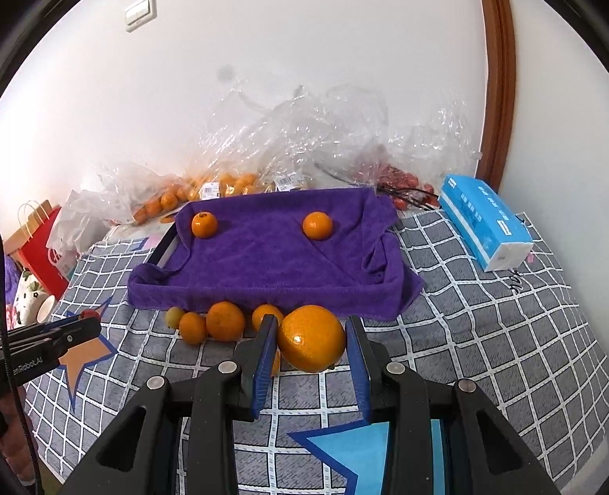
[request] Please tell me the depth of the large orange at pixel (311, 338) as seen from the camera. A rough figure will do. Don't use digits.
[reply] ten centimetres
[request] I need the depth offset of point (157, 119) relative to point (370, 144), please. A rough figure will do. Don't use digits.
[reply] eleven centimetres
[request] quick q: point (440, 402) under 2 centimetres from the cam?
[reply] no
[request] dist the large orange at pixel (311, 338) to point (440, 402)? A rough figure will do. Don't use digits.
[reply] six centimetres
